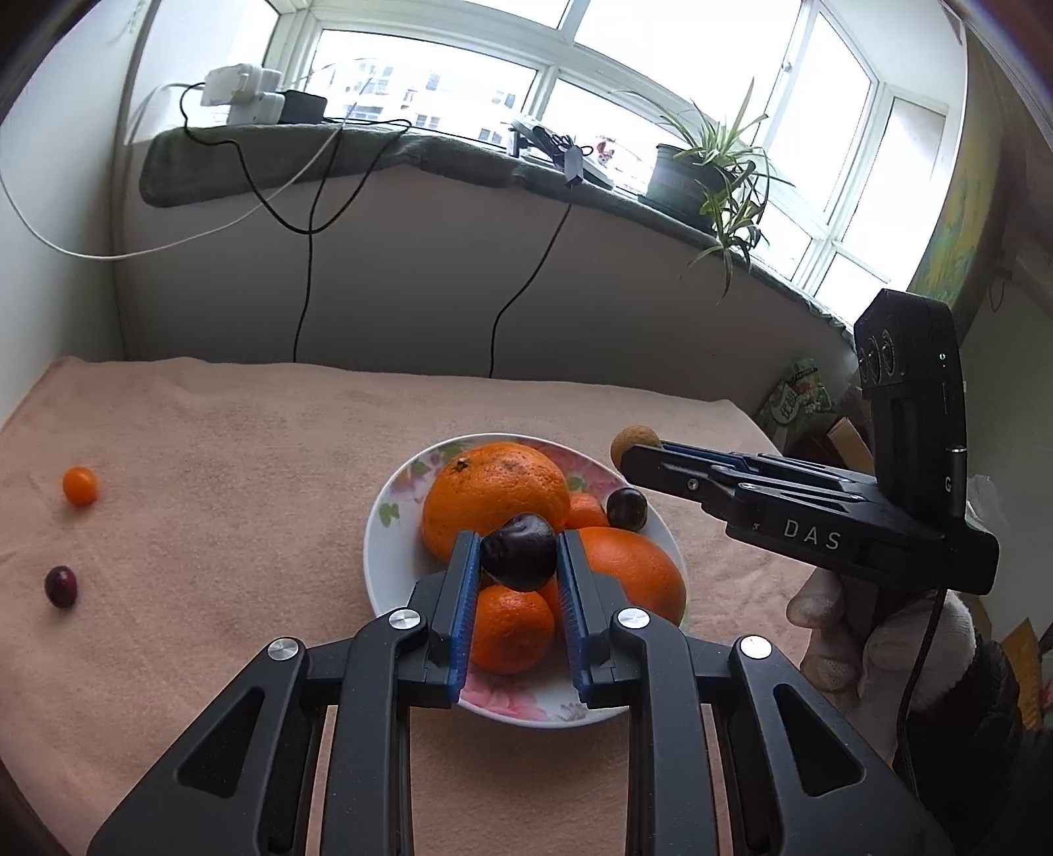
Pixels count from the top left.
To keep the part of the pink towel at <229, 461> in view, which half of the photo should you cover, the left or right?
right
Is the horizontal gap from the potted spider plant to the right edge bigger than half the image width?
no
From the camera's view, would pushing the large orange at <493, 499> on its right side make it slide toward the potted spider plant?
no
